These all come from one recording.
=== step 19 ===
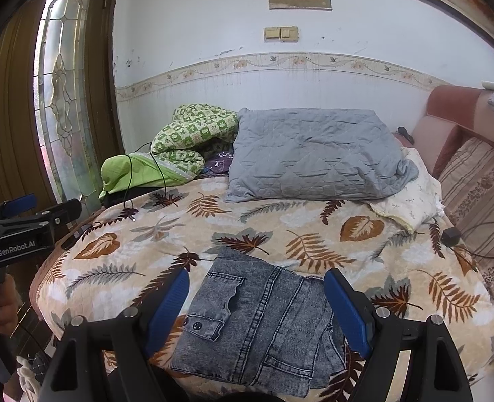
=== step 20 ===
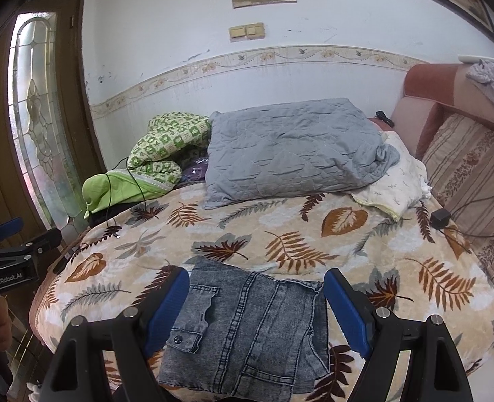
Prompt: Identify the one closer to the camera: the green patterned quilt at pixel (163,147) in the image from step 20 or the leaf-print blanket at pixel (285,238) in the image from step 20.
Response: leaf-print blanket

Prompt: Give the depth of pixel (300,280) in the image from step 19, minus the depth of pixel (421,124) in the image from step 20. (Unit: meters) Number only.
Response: -0.306

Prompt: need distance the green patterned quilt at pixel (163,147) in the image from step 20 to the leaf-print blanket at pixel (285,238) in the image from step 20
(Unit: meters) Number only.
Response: 0.577

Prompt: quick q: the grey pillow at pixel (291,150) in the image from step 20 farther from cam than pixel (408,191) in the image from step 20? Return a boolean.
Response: true

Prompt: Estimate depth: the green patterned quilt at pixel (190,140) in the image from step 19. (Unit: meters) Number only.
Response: 0.776

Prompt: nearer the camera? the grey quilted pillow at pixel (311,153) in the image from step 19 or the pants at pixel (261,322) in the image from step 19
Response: pants

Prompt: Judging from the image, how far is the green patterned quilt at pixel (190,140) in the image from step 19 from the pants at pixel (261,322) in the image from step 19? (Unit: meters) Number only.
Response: 0.708

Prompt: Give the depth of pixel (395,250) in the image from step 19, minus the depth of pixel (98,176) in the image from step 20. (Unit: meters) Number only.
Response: -0.263

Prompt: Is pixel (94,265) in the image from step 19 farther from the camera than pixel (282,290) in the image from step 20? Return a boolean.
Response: true

